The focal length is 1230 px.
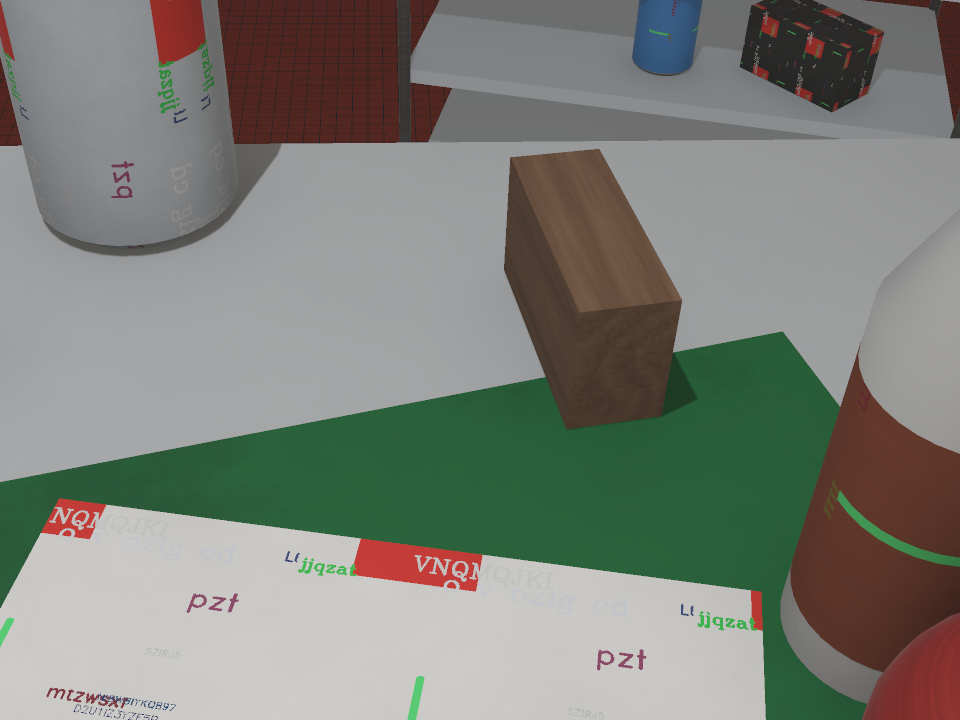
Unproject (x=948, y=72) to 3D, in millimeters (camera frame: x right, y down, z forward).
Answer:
(783, -480, 2057)

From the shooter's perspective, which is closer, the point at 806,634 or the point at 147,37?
the point at 806,634

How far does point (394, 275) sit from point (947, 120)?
992mm

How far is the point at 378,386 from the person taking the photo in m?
0.41

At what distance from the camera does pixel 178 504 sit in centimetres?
37.2

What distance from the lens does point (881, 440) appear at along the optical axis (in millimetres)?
279

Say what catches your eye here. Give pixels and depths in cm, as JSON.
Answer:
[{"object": "block", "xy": [589, 288], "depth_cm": 37.6}]

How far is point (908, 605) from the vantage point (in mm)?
299

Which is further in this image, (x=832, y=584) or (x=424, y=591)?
(x=424, y=591)

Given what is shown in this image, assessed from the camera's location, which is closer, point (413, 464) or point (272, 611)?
point (272, 611)

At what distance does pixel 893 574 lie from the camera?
29.5cm

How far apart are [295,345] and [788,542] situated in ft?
0.58

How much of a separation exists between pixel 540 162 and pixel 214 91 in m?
0.12

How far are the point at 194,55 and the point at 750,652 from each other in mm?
270

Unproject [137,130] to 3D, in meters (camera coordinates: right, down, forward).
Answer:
(-0.119, -0.080, 0.429)

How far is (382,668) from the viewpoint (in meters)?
0.33

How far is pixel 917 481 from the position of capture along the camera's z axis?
27.5cm

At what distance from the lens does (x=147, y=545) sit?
359 mm
